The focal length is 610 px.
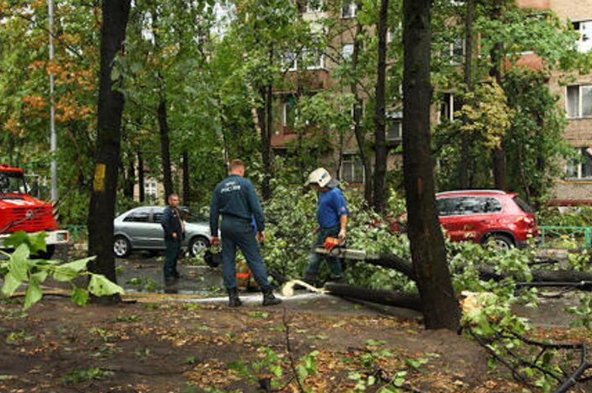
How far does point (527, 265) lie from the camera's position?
26.5ft

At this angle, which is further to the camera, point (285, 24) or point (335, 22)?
point (335, 22)

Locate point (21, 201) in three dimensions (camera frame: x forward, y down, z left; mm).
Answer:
(15175, 136, 6762)

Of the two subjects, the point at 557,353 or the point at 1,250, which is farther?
the point at 557,353

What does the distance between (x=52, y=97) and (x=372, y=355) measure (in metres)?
19.6

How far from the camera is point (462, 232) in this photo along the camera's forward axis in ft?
46.2

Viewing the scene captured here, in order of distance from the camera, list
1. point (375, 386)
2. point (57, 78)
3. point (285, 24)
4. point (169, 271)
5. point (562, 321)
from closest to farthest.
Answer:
1. point (375, 386)
2. point (562, 321)
3. point (285, 24)
4. point (169, 271)
5. point (57, 78)

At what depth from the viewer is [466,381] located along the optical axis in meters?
4.65

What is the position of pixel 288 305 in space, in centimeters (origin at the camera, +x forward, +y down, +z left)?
(797, 142, 9)

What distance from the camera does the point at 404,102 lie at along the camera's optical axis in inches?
238

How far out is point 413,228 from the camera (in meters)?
5.97

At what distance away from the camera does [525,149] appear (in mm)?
25320

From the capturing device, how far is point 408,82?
599 centimetres

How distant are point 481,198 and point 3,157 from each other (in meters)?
20.0

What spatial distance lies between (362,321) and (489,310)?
3.49m

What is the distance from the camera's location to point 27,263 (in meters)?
2.00

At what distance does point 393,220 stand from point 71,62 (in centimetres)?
1392

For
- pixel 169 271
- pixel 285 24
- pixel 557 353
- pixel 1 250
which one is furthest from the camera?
pixel 169 271

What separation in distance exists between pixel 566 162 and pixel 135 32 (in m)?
24.7

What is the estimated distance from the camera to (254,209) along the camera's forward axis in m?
8.16

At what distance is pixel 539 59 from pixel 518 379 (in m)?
28.1

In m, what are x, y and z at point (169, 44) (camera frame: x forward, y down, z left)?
(7.74, -1.91, 1.59)

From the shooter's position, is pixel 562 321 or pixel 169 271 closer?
pixel 562 321
